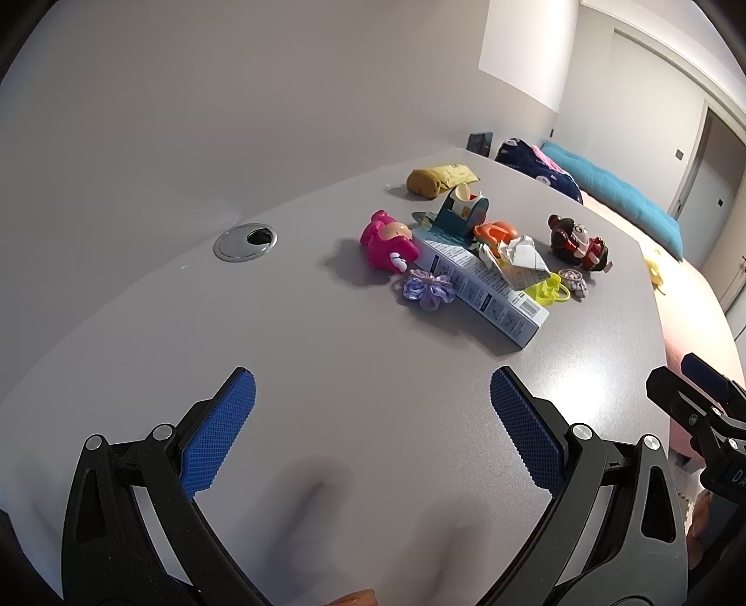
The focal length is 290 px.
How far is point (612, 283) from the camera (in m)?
0.301
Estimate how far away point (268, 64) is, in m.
0.196
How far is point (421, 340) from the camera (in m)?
0.206
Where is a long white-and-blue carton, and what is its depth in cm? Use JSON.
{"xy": [485, 284], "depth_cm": 21.6}
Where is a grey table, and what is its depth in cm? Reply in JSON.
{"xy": [327, 373], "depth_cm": 17.9}
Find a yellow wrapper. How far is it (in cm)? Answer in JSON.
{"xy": [459, 175], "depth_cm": 41.0}
